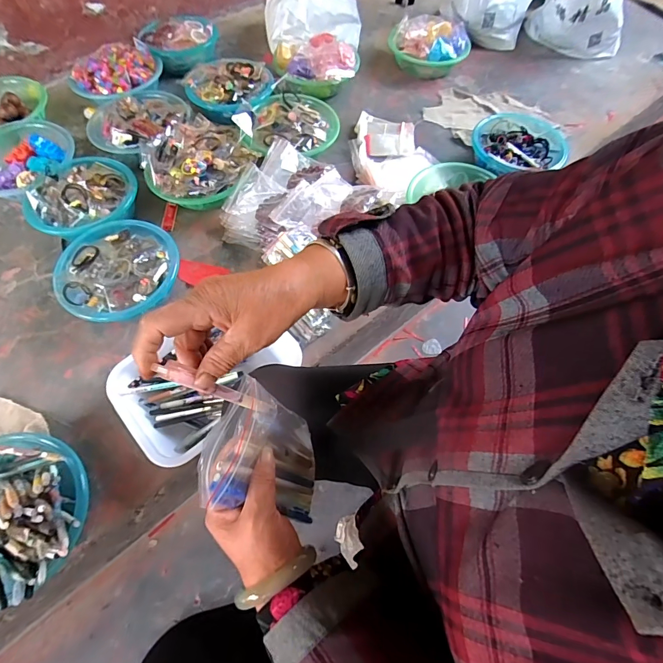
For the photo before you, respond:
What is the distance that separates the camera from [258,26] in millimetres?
1340

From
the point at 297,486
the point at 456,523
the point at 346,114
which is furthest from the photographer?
the point at 346,114

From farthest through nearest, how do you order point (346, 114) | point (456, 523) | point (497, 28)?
point (497, 28)
point (346, 114)
point (456, 523)

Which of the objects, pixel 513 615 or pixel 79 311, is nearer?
pixel 513 615

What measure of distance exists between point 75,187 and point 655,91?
1.664 metres

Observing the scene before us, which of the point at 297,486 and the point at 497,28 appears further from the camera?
the point at 497,28

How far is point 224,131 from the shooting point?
90.5 centimetres

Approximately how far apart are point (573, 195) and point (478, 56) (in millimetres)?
1306

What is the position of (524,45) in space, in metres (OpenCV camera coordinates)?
(0.644, -0.957, 1.286)

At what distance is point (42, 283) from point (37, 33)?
792mm

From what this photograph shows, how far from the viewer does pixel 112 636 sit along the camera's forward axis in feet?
2.239

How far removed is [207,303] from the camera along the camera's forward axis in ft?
0.869

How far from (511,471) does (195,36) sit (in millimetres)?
1406

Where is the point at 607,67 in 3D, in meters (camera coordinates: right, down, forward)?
(0.901, -0.861, 1.255)

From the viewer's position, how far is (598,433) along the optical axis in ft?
0.588

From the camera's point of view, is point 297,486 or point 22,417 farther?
point 22,417

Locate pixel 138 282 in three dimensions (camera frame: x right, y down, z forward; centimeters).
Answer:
(-36.1, -9.1, 72.1)

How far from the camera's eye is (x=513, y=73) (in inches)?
47.47

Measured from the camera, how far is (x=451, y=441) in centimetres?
27.8

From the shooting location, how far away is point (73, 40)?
1.114m

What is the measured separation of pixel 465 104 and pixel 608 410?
3.938 ft

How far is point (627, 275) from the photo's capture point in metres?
0.217

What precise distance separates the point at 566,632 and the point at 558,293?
192mm
